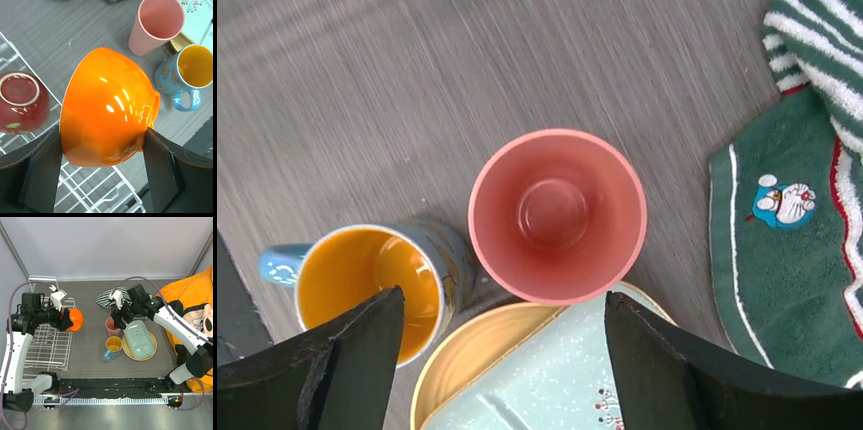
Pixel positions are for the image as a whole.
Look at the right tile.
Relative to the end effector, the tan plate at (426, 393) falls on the left.
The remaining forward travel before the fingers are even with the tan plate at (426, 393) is 4.7 cm.
